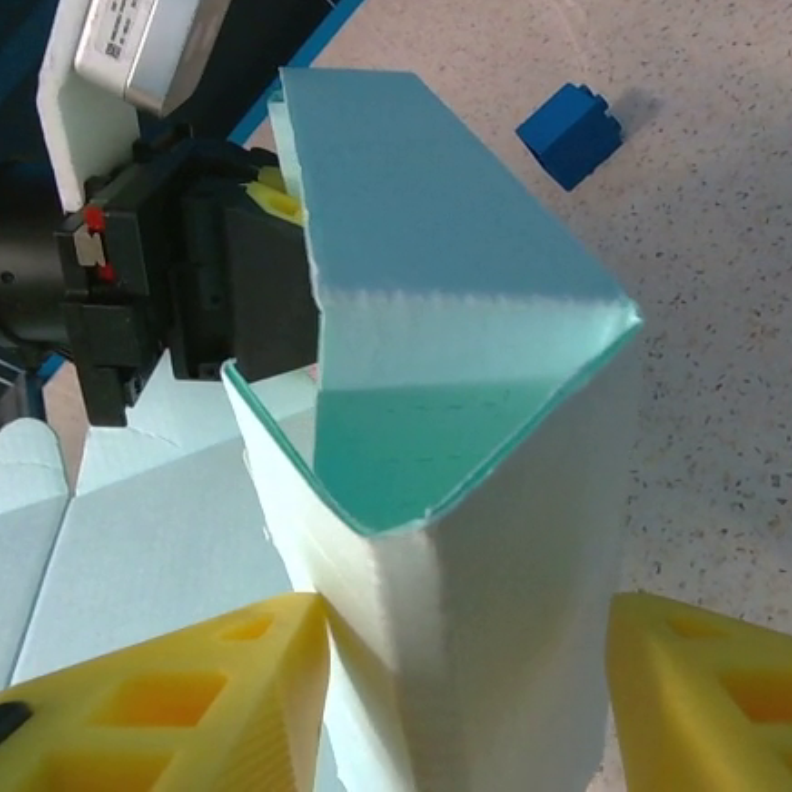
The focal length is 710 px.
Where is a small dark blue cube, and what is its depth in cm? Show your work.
Pixel: (567, 133)
Edge pixels: (539, 162), (606, 103)
Apparent span = √((606 - 539)² + (162 - 103)²) = 89 px
Real span ≈ 4.4 cm
Depth = focal length · real span / apparent span = 710 · 4.4 / 89 = 35.1 cm
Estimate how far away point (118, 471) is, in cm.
25.3
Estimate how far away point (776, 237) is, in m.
0.29
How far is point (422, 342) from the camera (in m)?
0.09
